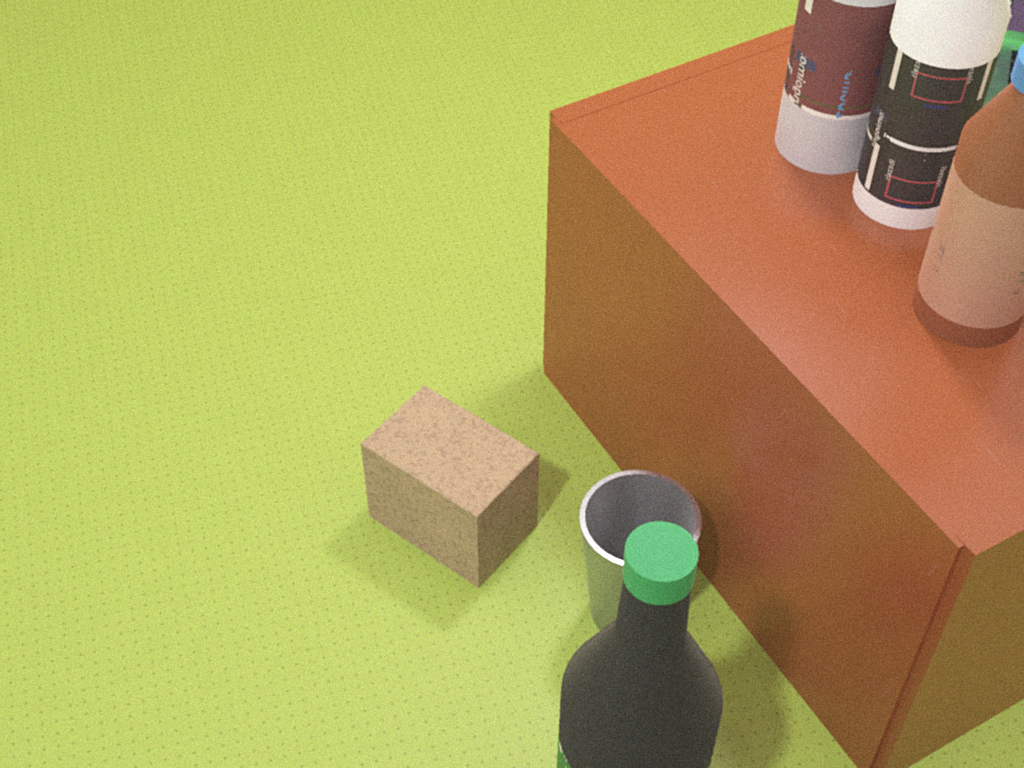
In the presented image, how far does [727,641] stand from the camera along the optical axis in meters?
0.899

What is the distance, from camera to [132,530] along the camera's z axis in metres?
0.955

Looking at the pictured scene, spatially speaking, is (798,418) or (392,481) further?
(392,481)

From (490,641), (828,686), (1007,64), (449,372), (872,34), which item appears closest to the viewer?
(872,34)

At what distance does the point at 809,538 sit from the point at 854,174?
0.726 ft

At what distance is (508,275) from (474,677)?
1.184ft

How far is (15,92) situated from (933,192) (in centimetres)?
85.4

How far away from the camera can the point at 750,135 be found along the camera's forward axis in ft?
2.849

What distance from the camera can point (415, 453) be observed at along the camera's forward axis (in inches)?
35.40

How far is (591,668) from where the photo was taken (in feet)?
2.101

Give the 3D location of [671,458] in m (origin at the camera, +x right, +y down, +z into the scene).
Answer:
(0.102, 0.048, 0.909)

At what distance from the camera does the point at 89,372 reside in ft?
3.450

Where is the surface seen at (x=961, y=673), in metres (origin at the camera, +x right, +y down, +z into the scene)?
(0.244, 0.157, 0.771)

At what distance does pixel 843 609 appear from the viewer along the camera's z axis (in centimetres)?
78.3

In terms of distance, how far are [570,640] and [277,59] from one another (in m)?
0.672

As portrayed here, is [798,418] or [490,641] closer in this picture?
[798,418]

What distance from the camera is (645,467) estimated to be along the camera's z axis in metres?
0.951
